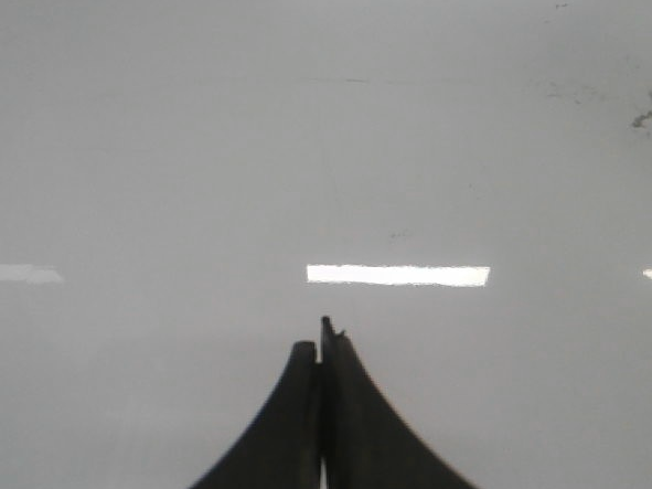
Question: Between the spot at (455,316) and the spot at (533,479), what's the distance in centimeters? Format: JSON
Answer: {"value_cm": 9.7}

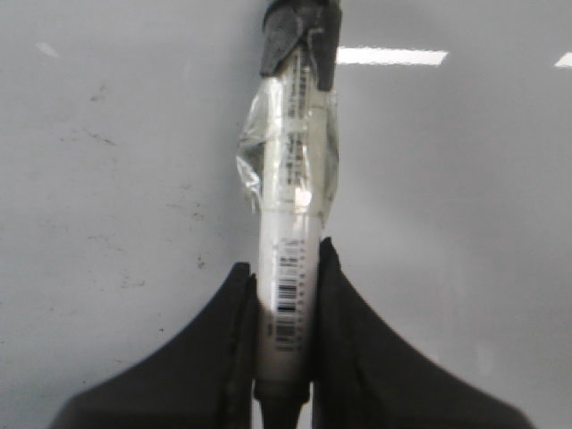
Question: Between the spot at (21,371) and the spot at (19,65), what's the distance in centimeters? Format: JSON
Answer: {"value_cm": 11.2}

